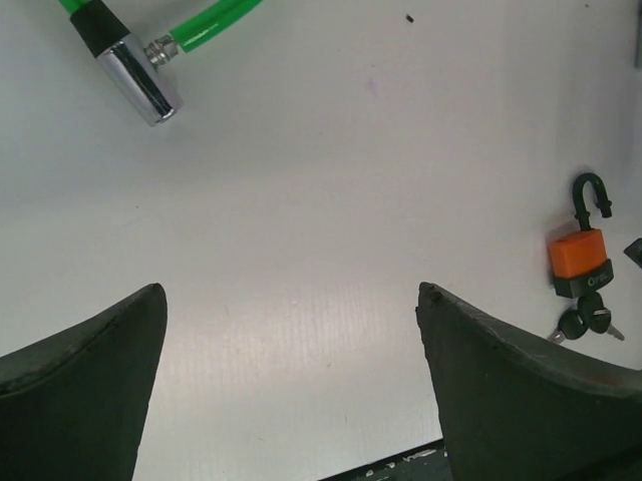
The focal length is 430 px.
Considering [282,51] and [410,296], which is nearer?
[282,51]

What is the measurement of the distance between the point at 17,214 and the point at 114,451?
0.159 metres

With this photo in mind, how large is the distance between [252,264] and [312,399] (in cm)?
10.1

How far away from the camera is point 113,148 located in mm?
218

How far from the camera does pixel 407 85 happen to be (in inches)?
10.90

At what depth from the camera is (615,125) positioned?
1.146 feet

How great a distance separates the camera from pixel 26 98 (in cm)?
20.1

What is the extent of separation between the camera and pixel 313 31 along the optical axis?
0.818ft

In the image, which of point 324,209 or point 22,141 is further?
point 324,209

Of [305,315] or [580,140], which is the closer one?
[305,315]

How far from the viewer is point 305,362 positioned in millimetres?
277

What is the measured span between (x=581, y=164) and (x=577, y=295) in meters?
0.100

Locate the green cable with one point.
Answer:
(212, 26)

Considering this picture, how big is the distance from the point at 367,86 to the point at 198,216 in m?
0.130

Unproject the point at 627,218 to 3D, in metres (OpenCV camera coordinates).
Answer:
(0.254, -0.018, 0.370)

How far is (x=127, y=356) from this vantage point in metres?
0.110

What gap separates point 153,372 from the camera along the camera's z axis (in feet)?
0.430

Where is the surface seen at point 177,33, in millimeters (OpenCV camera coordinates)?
(-70, -101, 205)
